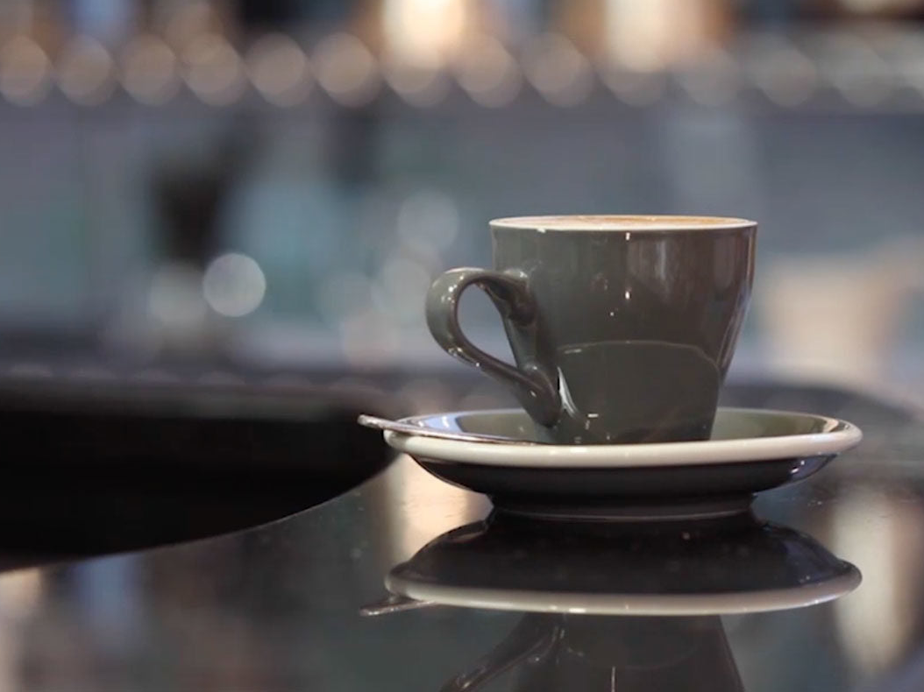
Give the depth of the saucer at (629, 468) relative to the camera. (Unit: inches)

29.3 inches

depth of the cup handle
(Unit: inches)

32.1 inches

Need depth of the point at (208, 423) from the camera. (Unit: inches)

42.0 inches

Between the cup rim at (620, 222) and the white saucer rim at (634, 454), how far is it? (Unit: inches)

4.2 inches

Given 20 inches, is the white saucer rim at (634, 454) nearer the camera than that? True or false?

false

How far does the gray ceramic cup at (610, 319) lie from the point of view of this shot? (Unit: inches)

31.6 inches

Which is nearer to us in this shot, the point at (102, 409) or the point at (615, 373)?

the point at (615, 373)

